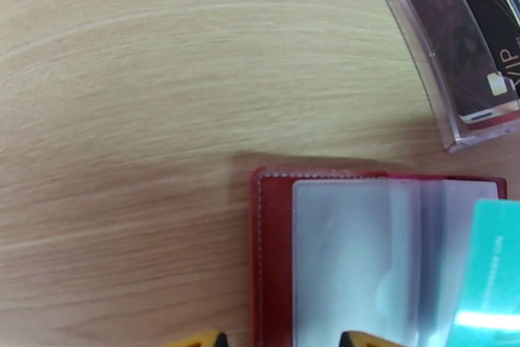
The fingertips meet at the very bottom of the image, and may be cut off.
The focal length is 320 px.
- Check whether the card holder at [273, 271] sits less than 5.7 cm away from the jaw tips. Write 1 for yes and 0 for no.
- 1
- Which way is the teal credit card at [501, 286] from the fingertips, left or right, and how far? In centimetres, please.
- Right 8.0 cm.
